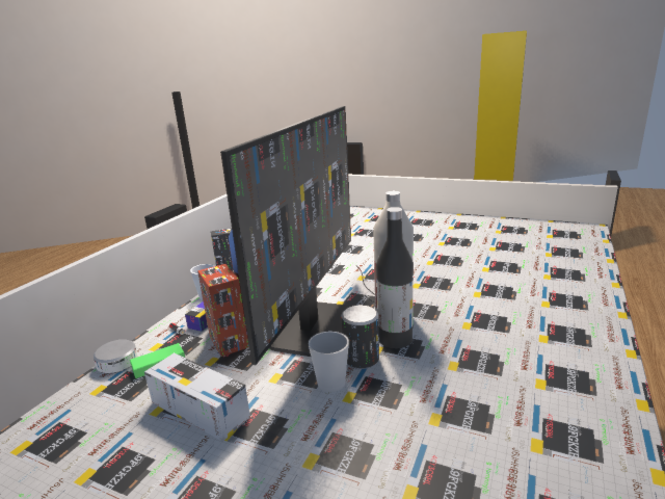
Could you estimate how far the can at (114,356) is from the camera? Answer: Looks like 96.9 centimetres.
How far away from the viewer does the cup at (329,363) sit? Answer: Looks like 84.4 centimetres.
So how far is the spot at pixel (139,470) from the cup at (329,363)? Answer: Around 35.3 centimetres, point to point.
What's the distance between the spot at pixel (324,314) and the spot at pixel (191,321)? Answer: About 32.1 centimetres, straight-line.
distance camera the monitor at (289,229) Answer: Estimated at 88.4 centimetres.
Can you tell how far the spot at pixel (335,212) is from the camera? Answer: It's 114.5 centimetres away.
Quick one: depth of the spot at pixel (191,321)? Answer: Looks like 110.8 centimetres.
